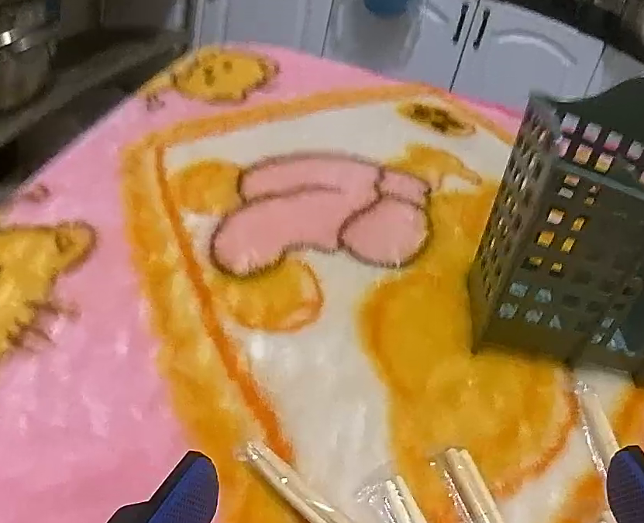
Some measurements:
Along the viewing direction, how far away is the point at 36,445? 16.2 centimetres
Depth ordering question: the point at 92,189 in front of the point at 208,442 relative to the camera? No
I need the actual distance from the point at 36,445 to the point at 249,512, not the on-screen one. 9.5 centimetres
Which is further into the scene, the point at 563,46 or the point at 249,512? The point at 563,46
